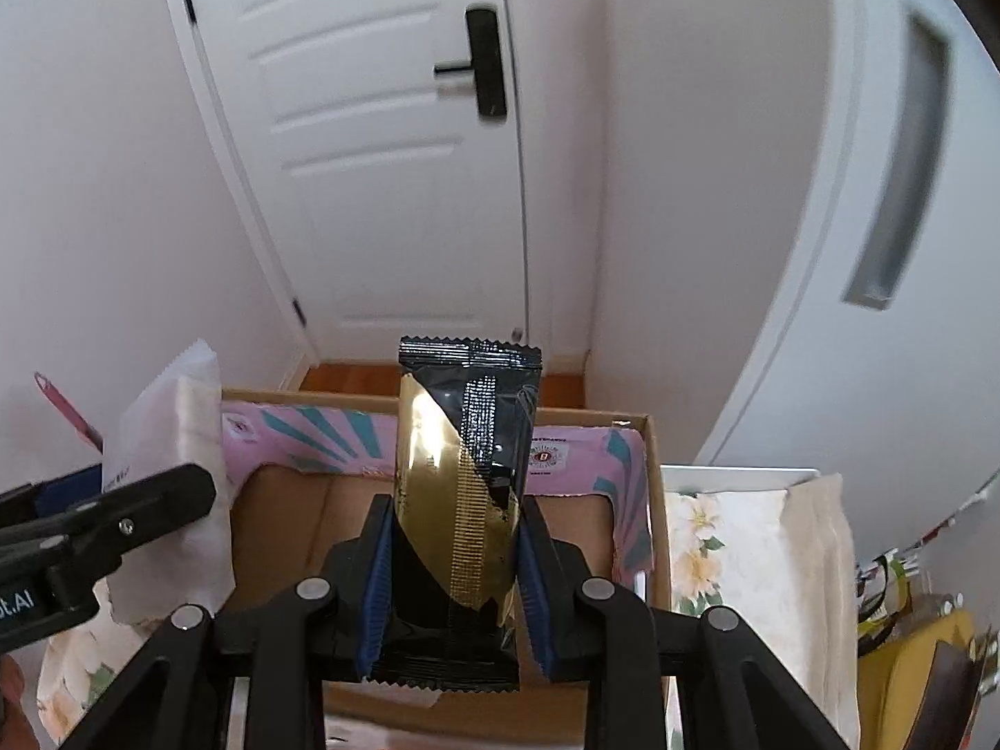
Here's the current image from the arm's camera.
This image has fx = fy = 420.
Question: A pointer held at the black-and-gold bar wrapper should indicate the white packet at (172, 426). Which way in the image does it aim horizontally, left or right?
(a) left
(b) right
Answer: a

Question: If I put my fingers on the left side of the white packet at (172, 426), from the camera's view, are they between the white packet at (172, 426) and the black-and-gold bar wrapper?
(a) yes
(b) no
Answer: b

